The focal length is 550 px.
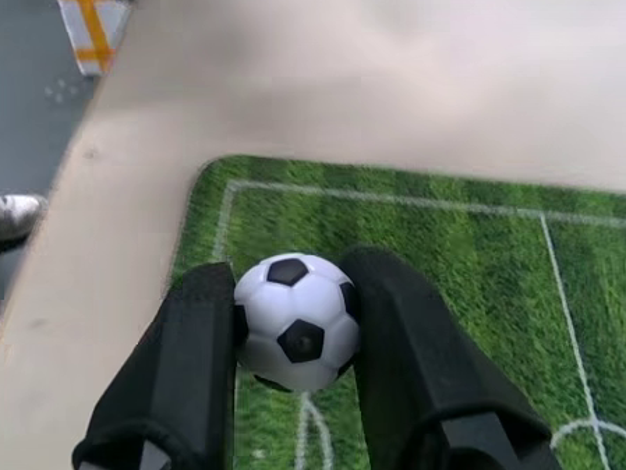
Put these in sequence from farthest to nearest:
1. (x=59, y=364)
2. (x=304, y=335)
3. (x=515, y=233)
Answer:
(x=515, y=233)
(x=59, y=364)
(x=304, y=335)

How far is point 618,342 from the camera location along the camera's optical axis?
171mm

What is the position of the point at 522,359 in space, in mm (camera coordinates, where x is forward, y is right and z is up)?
(165, 60, -36)

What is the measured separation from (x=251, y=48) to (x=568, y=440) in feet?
0.625

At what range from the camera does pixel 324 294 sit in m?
0.083

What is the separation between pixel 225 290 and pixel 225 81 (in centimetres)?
16.2

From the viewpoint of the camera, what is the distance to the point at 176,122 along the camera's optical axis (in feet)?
0.688

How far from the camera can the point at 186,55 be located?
0.773 ft

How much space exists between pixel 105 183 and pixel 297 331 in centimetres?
13.0

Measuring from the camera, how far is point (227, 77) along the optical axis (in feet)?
0.752

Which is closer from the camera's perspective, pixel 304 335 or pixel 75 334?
pixel 304 335

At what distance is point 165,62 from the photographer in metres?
0.231

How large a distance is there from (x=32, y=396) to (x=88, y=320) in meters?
0.026

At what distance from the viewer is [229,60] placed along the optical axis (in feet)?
0.773

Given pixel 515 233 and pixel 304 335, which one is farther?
pixel 515 233

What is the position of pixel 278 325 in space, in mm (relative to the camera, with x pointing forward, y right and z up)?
(81, -5, -13)

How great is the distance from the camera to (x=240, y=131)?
211mm

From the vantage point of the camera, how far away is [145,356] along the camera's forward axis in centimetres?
6.8

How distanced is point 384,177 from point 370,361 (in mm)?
128

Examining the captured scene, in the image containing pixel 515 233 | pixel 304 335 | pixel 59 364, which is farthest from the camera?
pixel 515 233

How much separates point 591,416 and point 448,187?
0.085m

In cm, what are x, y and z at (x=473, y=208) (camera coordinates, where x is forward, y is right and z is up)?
(19.7, 5.5, 0.9)

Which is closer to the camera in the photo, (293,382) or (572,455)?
(293,382)
